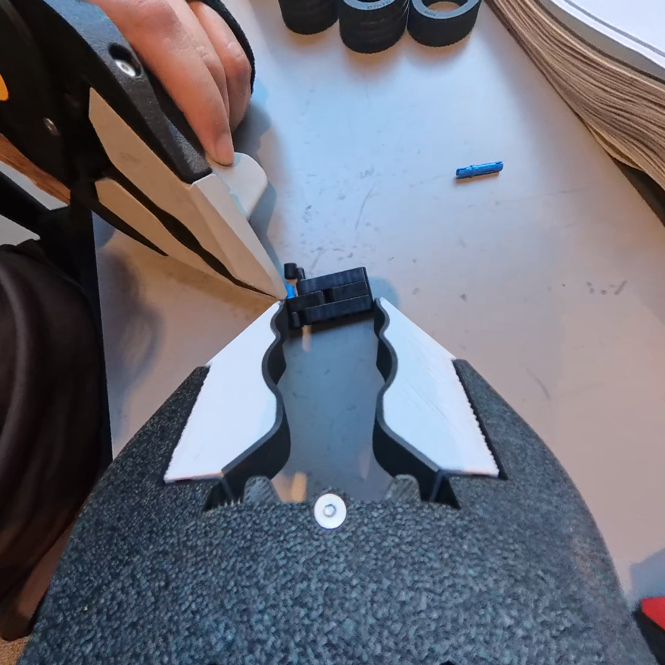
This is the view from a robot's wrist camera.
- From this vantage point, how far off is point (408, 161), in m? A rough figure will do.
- About 0.17 m
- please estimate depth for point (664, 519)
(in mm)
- About 119 mm
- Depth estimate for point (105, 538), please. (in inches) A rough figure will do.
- About 2 in
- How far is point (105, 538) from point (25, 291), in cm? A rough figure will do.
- About 29 cm
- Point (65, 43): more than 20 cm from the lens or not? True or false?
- False
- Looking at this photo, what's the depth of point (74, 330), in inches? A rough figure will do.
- About 10 in
